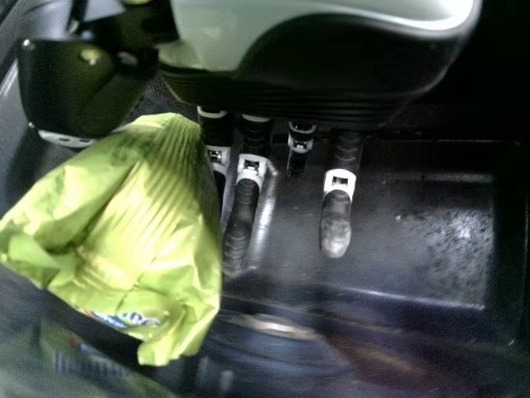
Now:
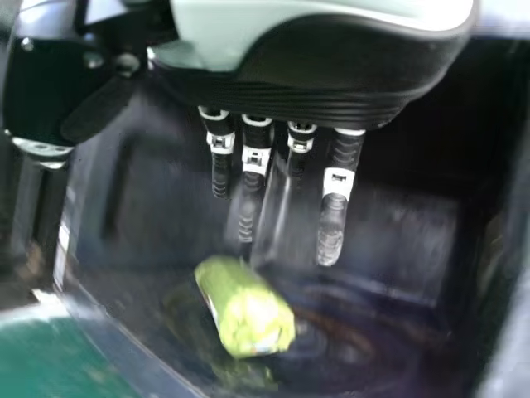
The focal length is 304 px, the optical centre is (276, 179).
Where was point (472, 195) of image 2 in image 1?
[506, 163]
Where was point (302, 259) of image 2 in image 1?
[293, 272]
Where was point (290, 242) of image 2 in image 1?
[276, 251]
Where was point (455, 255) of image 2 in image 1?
[498, 241]
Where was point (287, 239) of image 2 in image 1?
[273, 247]
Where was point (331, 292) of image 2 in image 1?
[335, 311]
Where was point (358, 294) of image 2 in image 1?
[375, 308]
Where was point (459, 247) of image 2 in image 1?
[501, 230]
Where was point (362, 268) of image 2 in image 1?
[375, 275]
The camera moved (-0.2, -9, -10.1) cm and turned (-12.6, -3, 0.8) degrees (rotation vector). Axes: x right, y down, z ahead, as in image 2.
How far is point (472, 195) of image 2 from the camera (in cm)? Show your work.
Match in image 1: (506, 163)
Lens distortion: too large to triangulate
Estimated depth: about 32.3 cm
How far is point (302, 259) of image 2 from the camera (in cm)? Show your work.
Match in image 1: (293, 272)
Lens distortion: small
With the camera's turn undone = (293, 272) rotated by (12.6, 3, -0.8) degrees = (309, 202)
Parallax in y = 202 - 259 = -57 px
Pixels from centre = 202 - 179 = 23 px
Depth = (focal length * move down - pixels from centre * move ahead) / parallax = (304 * (-9) - 23 * (-10.1)) / (-57) = (-2736 - (-232.3)) / (-57) = -2503.7 / (-57) = 43.9 cm
